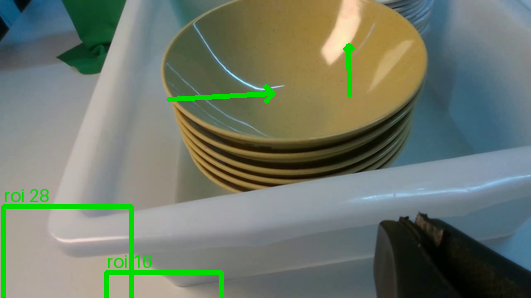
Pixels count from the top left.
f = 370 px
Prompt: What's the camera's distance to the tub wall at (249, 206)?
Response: 0.23 metres

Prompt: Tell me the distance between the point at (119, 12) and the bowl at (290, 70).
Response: 0.39 metres

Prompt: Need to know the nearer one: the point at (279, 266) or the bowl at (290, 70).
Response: The point at (279, 266)

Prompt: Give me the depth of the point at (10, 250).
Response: 0.43 metres

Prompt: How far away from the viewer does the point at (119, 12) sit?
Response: 0.64 metres

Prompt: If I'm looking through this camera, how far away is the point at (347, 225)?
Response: 0.22 metres

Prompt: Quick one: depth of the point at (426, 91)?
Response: 0.48 metres

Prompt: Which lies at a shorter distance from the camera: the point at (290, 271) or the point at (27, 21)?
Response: The point at (290, 271)

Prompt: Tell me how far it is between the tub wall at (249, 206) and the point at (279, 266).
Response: 0.14 metres

